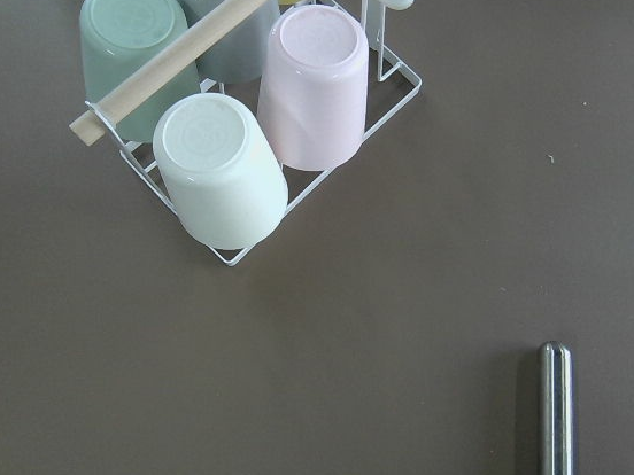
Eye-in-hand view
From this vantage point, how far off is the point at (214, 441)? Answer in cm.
~40.2 cm
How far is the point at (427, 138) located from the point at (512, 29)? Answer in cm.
~13.7 cm
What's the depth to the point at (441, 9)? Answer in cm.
~48.7 cm
